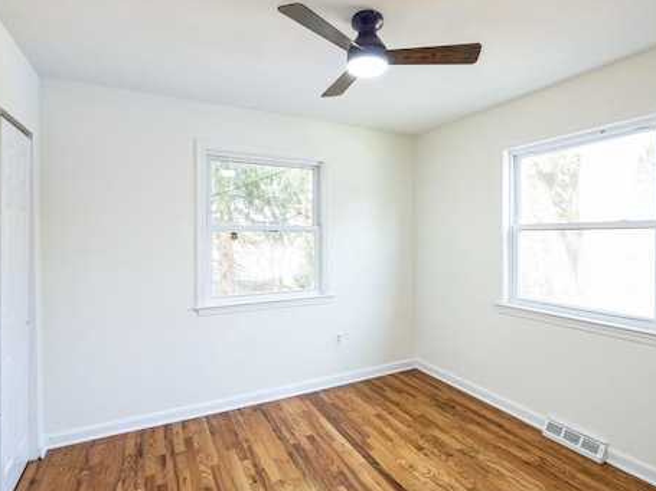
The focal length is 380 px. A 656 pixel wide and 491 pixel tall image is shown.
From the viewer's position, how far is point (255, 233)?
334cm

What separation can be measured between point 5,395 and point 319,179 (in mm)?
2604

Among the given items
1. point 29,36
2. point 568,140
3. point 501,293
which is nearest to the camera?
point 29,36

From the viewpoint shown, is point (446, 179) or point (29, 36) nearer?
point (29, 36)

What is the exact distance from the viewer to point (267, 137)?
3242 mm

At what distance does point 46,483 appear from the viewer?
7.53 ft

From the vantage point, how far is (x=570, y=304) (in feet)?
8.62

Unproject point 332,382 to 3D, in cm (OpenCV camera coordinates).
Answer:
(5, 128, 357)

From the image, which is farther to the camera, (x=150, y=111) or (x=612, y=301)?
(x=150, y=111)

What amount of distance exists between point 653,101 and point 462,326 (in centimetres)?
220

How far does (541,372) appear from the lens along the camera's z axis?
8.91ft

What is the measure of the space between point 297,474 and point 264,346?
118 cm

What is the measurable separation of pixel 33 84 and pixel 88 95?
297 mm

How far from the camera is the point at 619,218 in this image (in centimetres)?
229

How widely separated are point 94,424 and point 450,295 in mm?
3003

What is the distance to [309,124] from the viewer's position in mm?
3412

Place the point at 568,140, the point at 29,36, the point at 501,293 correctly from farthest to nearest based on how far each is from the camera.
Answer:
the point at 501,293 > the point at 568,140 > the point at 29,36

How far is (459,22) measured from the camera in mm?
1799

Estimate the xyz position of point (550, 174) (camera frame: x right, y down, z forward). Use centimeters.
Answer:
(169, -54, 274)

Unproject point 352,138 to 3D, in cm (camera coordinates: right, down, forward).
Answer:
(25, -104, 363)

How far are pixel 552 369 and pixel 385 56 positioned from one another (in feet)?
7.91

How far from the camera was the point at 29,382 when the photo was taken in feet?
8.14
